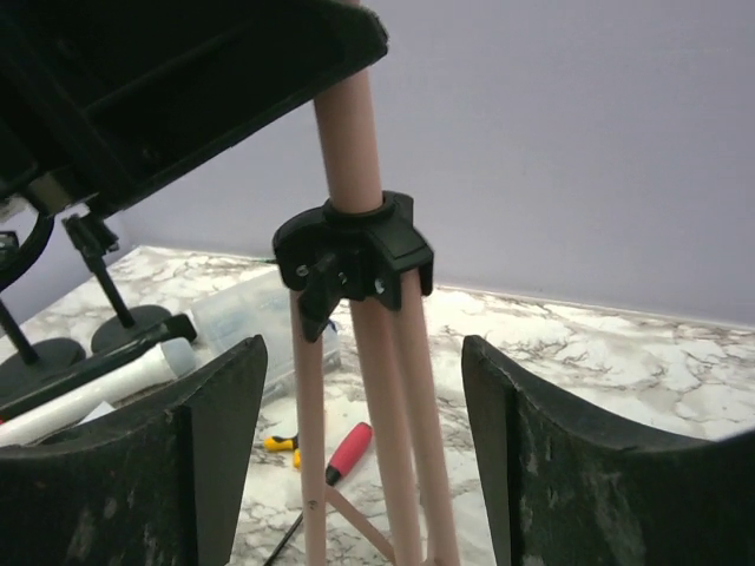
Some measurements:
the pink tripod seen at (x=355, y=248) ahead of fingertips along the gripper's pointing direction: 3.0cm
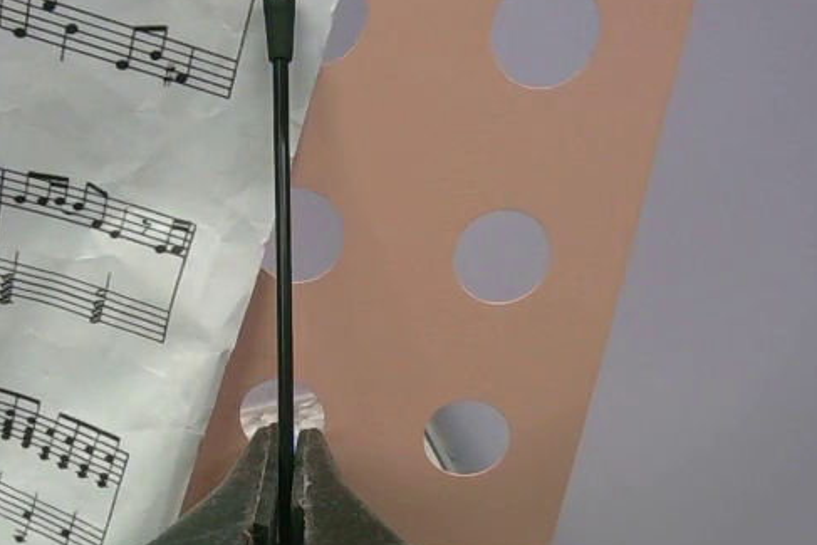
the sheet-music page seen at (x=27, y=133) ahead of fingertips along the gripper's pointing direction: 5.8cm
